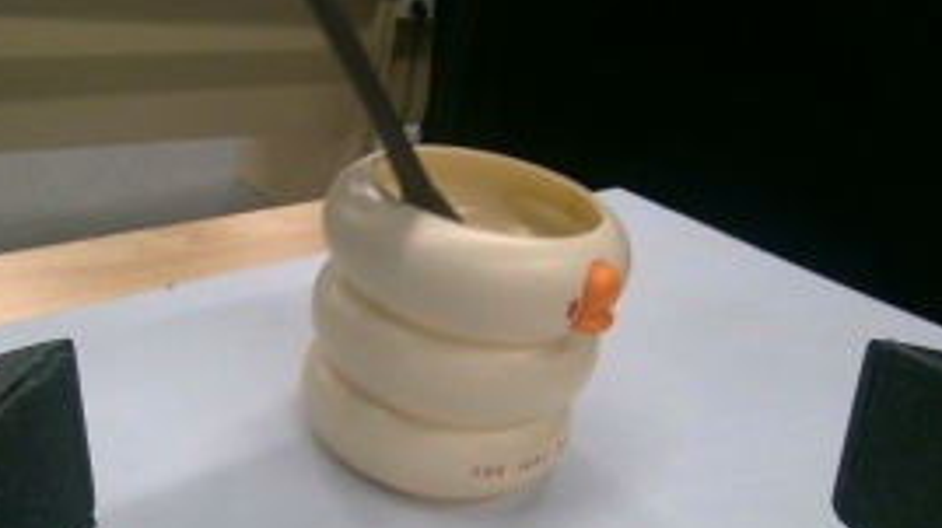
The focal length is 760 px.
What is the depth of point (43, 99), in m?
1.38
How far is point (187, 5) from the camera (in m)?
1.46
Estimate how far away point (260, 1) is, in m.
1.55
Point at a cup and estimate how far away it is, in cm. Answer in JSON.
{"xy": [460, 309], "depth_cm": 22.2}
